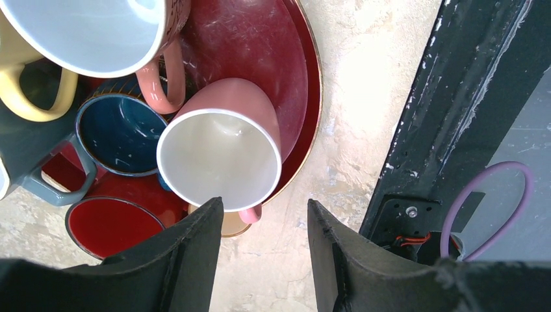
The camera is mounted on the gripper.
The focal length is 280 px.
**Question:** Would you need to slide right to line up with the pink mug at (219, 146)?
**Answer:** No.

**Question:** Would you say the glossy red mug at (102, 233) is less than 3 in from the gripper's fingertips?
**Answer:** No.

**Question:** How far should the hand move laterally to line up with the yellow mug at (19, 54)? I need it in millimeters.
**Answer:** Left 144 mm.

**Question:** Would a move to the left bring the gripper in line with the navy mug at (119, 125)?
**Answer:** Yes.

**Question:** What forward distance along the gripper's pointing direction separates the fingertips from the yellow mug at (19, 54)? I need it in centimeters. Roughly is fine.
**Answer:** 7 cm.

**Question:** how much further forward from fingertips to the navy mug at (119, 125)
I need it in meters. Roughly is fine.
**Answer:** 0.11 m.

